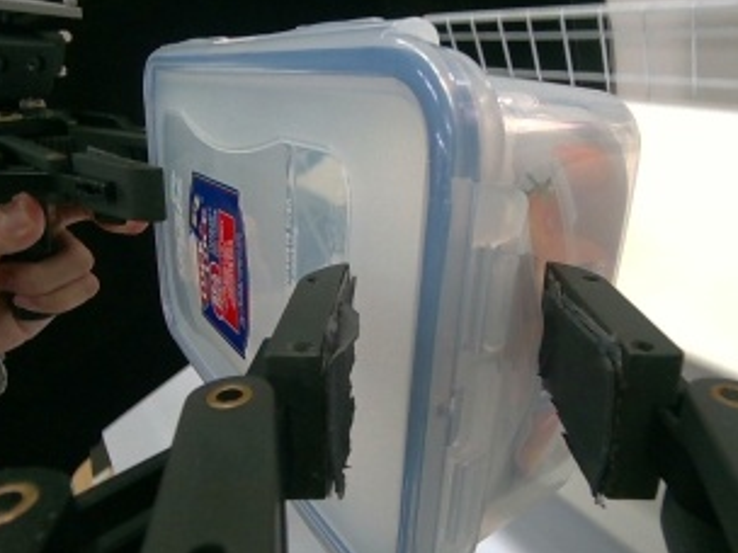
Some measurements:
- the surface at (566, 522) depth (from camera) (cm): 33
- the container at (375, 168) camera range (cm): 10
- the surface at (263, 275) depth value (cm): 18
